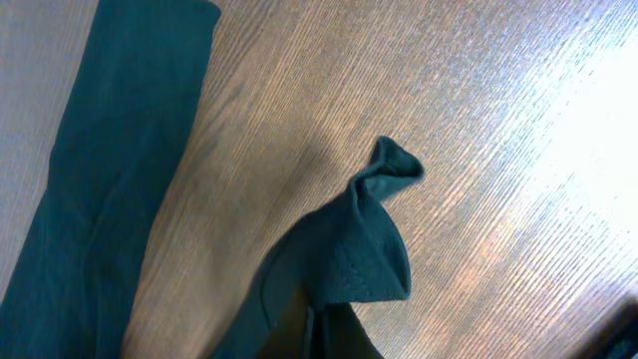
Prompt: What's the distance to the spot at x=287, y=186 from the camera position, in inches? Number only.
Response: 10.5

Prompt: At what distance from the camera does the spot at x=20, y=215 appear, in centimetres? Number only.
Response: 37.4

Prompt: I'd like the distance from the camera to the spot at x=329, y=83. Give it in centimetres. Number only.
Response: 24.6

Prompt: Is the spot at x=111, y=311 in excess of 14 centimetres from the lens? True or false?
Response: True.

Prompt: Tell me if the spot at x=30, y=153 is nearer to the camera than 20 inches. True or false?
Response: True.

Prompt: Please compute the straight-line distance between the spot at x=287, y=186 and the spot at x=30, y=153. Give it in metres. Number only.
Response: 0.309

